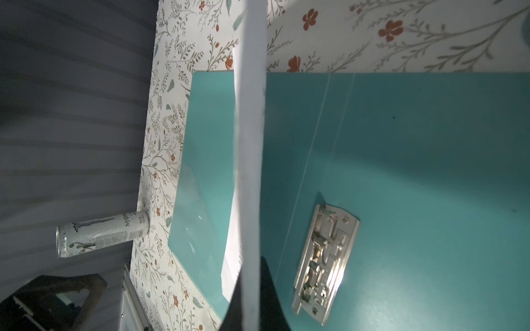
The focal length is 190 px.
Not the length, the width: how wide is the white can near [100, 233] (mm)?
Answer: 53 mm wide.
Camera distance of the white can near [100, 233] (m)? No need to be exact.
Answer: Looks like 0.36 m.
